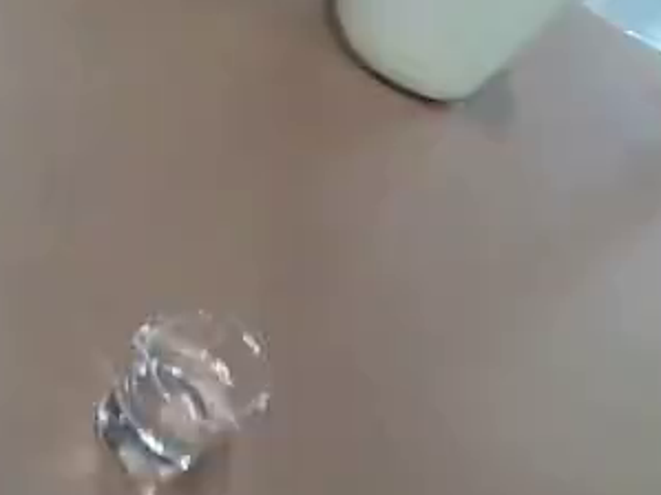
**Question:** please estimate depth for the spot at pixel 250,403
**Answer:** The depth is 37.2 cm.

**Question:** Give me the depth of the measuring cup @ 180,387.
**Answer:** It's roughly 35.6 cm from the lens.

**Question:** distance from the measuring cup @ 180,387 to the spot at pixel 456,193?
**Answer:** Close to 27.6 cm.

